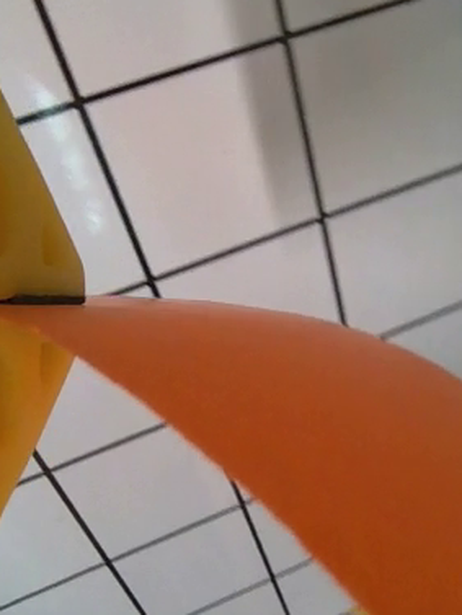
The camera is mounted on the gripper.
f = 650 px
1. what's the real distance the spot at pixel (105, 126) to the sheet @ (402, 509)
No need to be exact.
27 cm
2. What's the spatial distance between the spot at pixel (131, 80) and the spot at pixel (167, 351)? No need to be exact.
25 cm
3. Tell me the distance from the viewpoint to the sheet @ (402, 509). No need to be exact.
6 cm
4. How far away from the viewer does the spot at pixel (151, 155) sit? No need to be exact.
31 cm
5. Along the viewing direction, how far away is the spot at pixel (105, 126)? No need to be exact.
30 cm
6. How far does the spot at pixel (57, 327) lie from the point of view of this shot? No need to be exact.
7 cm
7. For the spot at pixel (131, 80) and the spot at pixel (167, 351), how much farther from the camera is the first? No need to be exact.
22 cm
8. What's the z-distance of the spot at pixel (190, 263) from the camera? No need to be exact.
35 cm
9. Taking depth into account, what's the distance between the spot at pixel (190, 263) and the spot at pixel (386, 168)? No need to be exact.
12 cm
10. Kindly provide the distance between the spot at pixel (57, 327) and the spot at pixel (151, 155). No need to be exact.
26 cm
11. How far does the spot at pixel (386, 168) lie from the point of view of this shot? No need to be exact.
35 cm
